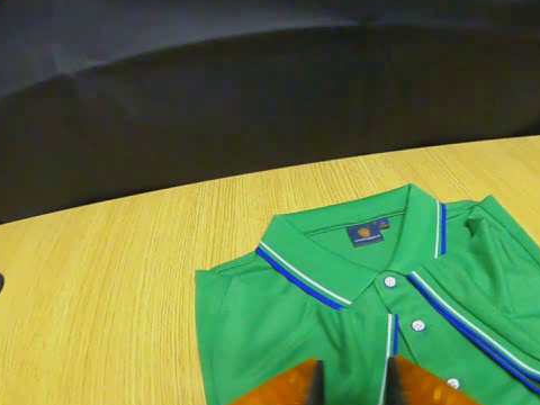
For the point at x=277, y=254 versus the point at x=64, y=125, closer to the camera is the point at x=277, y=254.
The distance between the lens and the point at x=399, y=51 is 33.9cm.
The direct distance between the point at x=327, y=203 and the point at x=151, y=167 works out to 20.9cm.
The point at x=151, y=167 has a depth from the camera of 40.4cm.
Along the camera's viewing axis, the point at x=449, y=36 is 32.8cm out.
